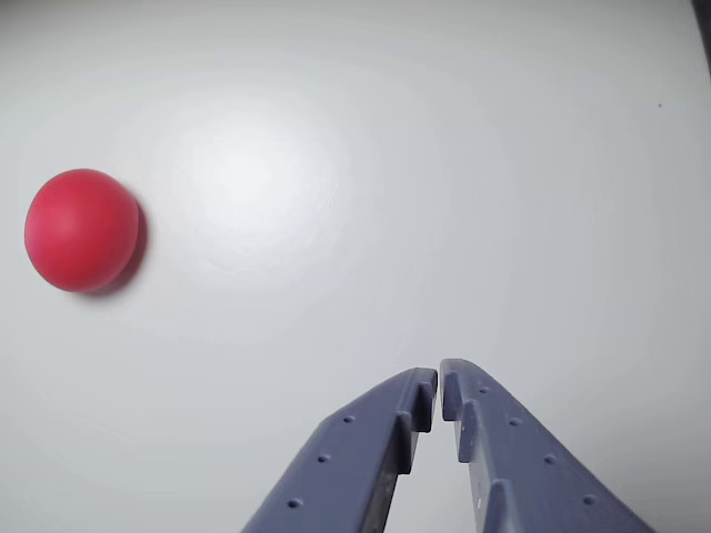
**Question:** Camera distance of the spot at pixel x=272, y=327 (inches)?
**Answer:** 11.5 in from the camera.

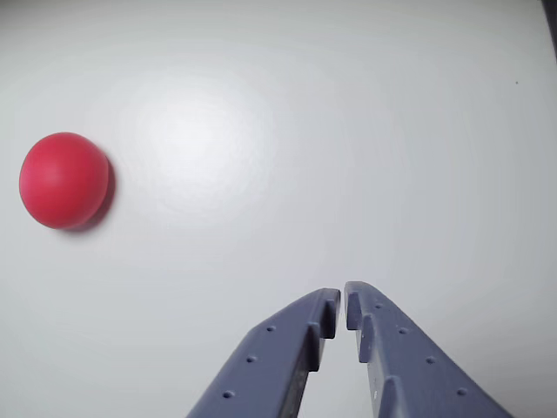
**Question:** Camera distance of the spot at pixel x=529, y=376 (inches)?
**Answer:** 11.5 in from the camera.

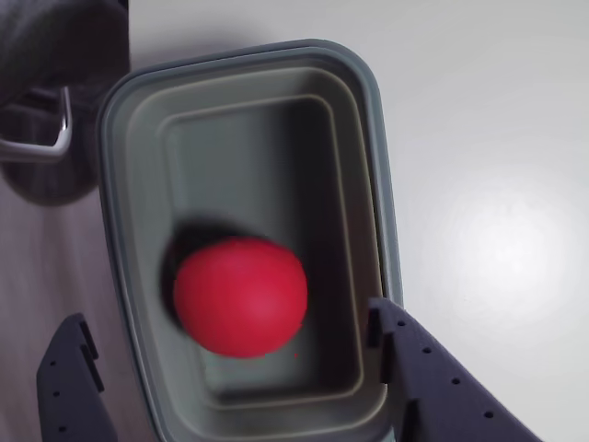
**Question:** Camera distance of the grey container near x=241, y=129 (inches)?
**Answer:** 10.0 in from the camera.

